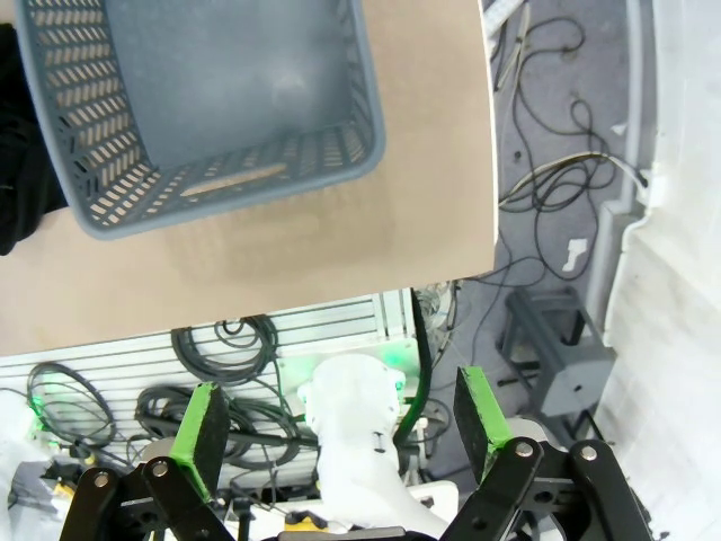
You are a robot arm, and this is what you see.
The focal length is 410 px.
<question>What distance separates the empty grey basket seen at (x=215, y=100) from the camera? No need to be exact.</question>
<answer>about 32 cm</answer>
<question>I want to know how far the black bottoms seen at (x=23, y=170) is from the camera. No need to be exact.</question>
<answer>about 29 cm</answer>
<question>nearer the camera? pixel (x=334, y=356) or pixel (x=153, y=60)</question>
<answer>pixel (x=153, y=60)</answer>
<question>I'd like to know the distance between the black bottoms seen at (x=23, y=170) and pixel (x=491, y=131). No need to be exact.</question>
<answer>about 46 cm</answer>
